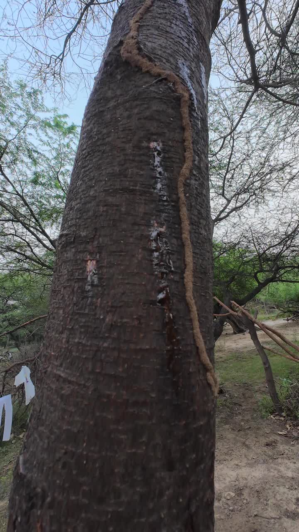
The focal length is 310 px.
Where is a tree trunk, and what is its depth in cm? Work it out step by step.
Pixel: (264, 363)
Opposite edges: (246, 316), (281, 413)
Size in the image = sqrt((281 - 246)**2 + (413 - 316)**2) = 103 px
Real size ~ 110.0 cm
Distance = focal length * real size / size in the image = 310 * 110.0 / 103 = 331.1 cm
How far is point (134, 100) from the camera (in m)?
0.93
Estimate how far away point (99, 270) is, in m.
0.86
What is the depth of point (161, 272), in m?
0.86
